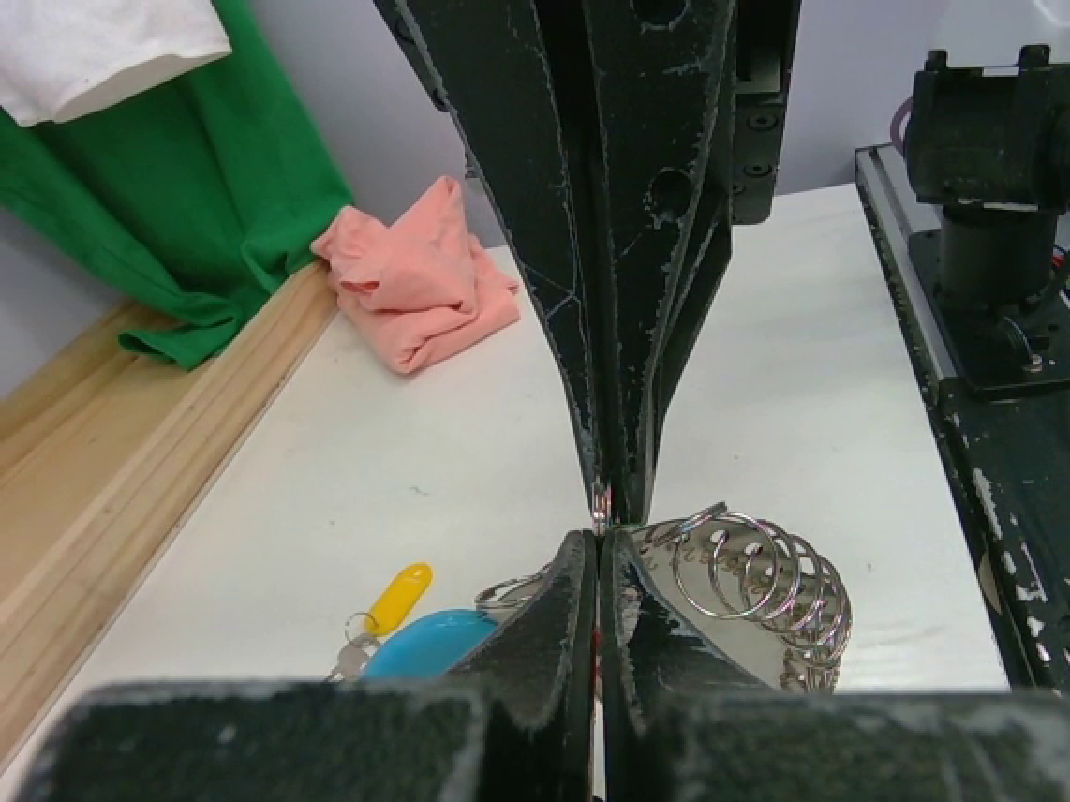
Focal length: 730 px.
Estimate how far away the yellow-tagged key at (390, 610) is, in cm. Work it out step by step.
Real size ≈ 4.7 cm
Opposite edges: (371, 636), (425, 564)
Apparent size = √((425 − 371)² + (636 − 564)²) = 90 px
Depth = focal length × real size / apparent size = 730 × 4.7 / 90 = 38.1 cm
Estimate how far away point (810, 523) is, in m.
0.364
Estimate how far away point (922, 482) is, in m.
0.367
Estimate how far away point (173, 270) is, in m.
0.690
